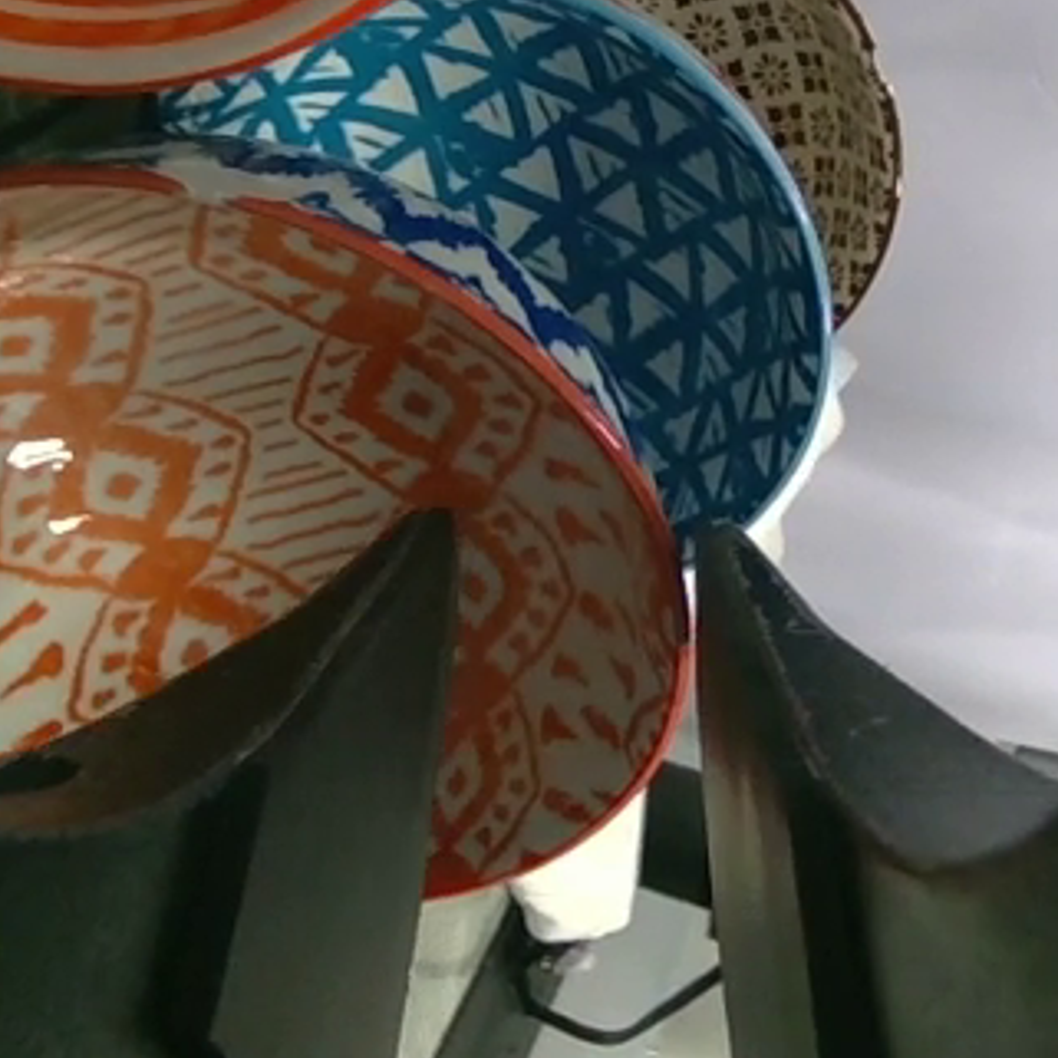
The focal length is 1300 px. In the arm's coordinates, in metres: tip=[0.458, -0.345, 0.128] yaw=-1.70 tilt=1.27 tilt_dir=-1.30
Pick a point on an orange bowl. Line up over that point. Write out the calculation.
Orange bowl: at (136, 482)
Going straight down, the gripper lands at: (54, 431)
Gap right in the image ≈ 0.006 m
Gap up in the image ≈ -0.010 m
Image right, in the arm's axes = (cos(yaw), sin(yaw)) = (cos(-1.70), sin(-1.70)) = (-0.129, -0.992)
Image up, in the arm's axes = (-sin(yaw), cos(yaw)) = (0.992, -0.129)
Move = gap right × image right + gap up × image up = 0.006 × (-0.129, -0.992) + (-0.010) × (0.992, -0.129) = (-0.011, -0.005) m
New position = tip + move = (0.458, -0.345) + (-0.011, -0.005) = (0.447, -0.350) m
Distance to move = √((-0.011)² + (-0.005)²) = 0.012 m
Lined up already (within 0.02 m)? 0.012 < 0.02, so yes
